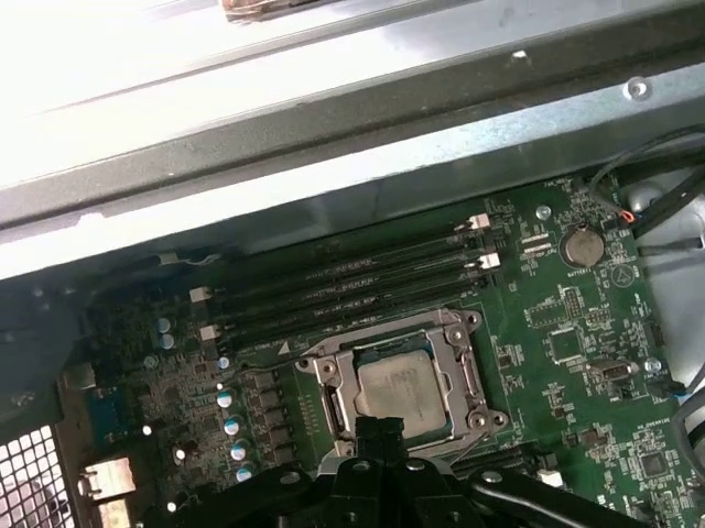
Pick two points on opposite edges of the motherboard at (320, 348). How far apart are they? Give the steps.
Actual size ≈ 30.7 cm
Edges: (90, 345), (663, 353)
Size in pixels = √((663 - 90)² + (353 - 345)²) = 573 px
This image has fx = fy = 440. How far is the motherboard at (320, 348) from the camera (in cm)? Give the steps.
Distance = focal length · actual size / size in pixels = 440 · 30.7 / 573 = 23.6 cm
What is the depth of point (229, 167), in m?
0.089
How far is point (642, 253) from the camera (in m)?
0.246
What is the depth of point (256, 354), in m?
0.238
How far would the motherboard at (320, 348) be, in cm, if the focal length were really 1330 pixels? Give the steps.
Distance = focal length · actual size / size in pixels = 1330 · 30.7 / 573 = 71.3 cm
